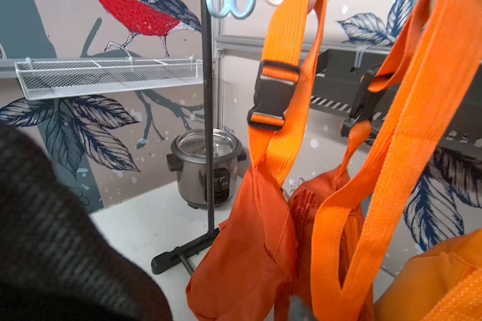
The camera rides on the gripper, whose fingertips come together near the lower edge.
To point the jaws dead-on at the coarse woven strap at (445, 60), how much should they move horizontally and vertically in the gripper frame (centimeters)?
To line the gripper up with the coarse woven strap at (445, 60) in its own frame, it should move 14.3cm to the right and 9.1cm up.
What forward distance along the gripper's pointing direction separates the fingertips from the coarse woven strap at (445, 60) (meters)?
0.098m from the fingertips.
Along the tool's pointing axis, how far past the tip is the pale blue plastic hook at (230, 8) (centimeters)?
I'd say 28.9cm.
